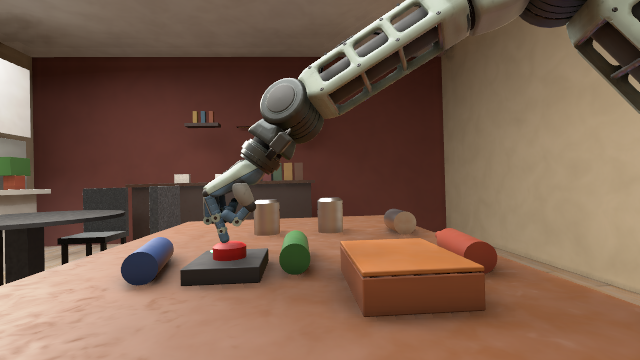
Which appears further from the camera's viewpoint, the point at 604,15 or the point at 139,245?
the point at 139,245

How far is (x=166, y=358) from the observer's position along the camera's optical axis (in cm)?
26.3

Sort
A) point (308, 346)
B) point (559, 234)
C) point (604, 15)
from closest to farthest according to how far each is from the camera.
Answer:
point (308, 346) → point (604, 15) → point (559, 234)

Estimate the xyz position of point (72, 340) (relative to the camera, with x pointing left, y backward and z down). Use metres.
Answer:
(0.227, -0.299, 0.147)

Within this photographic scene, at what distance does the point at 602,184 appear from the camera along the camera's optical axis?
9.386ft

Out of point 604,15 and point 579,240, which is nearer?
point 604,15

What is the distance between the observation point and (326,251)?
0.660 m

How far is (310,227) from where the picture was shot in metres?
1.029

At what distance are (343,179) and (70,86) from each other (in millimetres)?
4927

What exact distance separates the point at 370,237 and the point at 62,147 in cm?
653.7

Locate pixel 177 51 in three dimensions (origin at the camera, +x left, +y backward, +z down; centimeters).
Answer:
(237.5, -543.4, -214.2)

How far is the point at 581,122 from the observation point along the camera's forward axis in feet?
10.026

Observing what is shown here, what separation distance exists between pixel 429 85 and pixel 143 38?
188.65 inches

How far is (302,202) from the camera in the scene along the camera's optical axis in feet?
13.849

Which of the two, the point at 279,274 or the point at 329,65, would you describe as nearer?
the point at 279,274

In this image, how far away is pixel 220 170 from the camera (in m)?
5.683

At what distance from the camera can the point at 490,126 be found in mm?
4498

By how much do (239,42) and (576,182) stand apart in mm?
4784

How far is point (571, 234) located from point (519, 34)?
2.361 m

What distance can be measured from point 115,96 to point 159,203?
168.85 inches

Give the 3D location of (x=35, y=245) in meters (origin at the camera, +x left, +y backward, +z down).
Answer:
(2.166, -2.482, 0.499)

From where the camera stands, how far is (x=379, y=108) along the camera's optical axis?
231.42 inches

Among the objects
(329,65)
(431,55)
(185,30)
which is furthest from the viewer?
(329,65)
